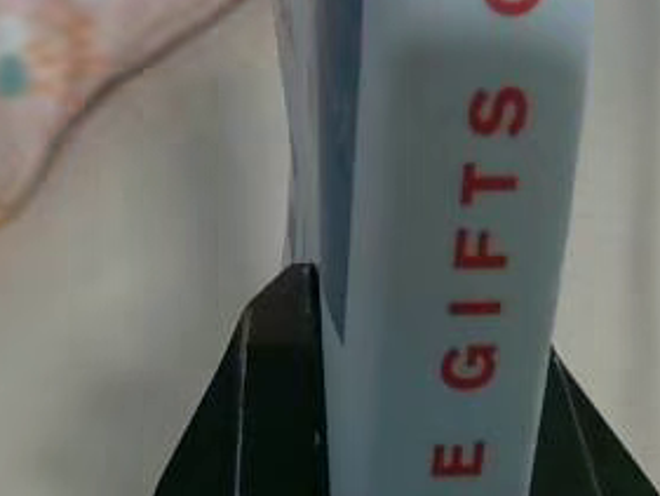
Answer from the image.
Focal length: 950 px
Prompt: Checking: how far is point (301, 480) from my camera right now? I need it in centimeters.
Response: Looks like 7.1 cm.

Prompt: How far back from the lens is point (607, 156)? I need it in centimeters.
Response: Depth: 44.7 cm.

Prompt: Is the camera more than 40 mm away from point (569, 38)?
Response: yep

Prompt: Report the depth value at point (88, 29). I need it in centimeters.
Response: That's 43.3 cm.

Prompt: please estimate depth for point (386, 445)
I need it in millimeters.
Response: About 61 mm from the camera.

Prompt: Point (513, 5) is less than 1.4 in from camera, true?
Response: nope

